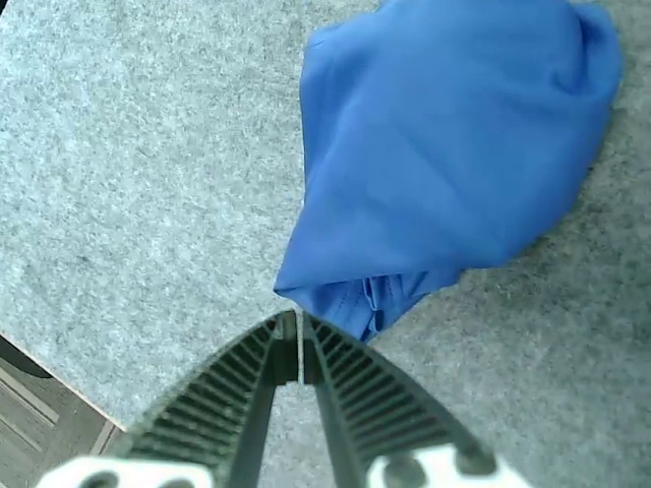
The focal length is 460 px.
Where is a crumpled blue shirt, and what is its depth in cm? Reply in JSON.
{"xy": [447, 151], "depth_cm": 19.1}
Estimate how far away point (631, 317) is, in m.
0.223
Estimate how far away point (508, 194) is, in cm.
19.0
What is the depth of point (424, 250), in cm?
20.6
